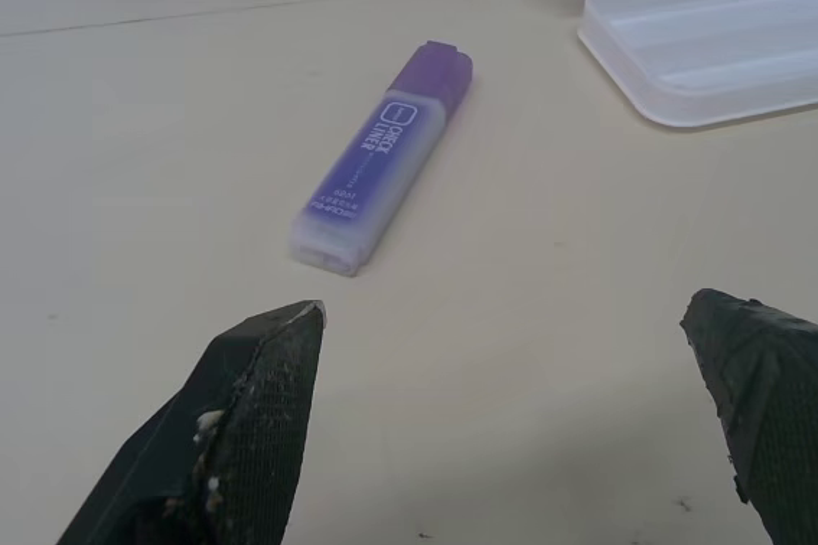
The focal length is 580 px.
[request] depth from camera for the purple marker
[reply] 20.0 centimeters
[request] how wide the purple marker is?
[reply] 2.6 centimeters
